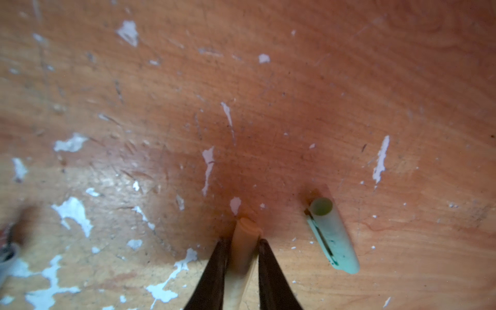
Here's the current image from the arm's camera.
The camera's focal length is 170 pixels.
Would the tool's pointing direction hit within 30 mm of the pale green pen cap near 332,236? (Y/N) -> N
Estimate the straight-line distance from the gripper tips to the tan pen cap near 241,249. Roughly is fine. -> around 4 mm
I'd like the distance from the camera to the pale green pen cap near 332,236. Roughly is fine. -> around 98 mm
